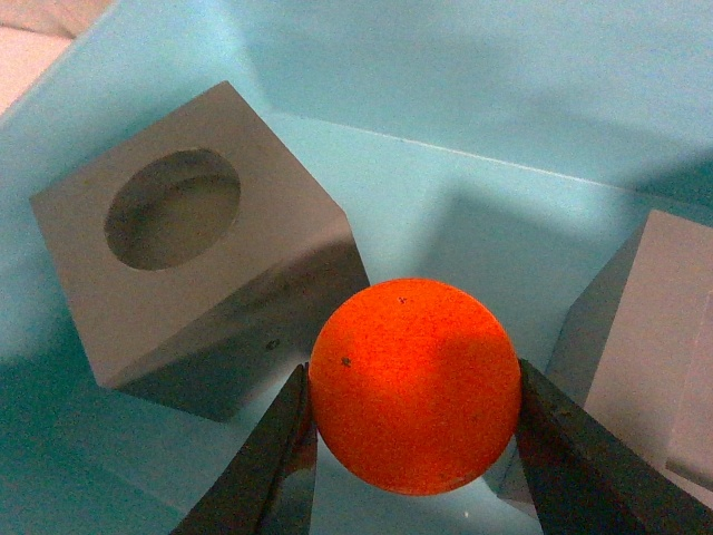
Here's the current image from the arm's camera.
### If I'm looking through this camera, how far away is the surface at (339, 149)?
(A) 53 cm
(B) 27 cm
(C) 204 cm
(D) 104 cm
(B)

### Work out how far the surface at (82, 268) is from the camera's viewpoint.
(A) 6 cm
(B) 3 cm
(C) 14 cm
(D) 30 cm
(C)

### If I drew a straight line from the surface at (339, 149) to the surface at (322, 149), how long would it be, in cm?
1 cm.

